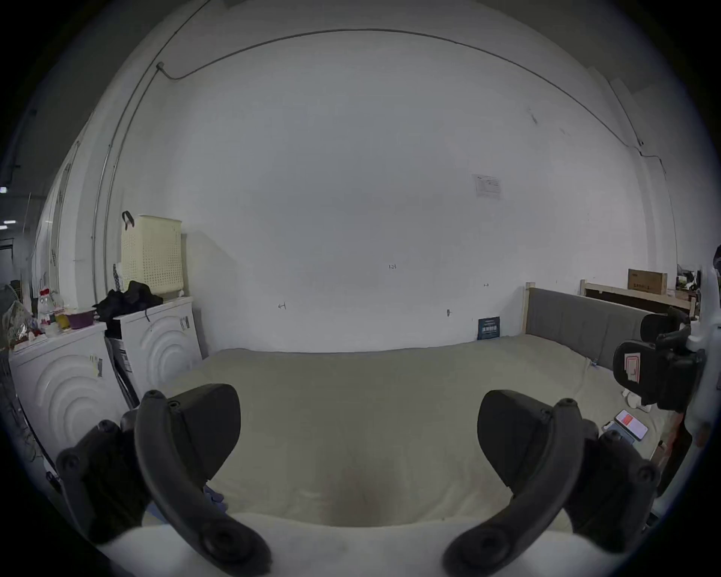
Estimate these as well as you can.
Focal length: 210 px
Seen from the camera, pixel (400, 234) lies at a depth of 116.0 centimeters.
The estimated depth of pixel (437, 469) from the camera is 37.1 centimeters.
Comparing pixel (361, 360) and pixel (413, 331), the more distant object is pixel (413, 331).
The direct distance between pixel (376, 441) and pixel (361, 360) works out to 56.6 centimeters.
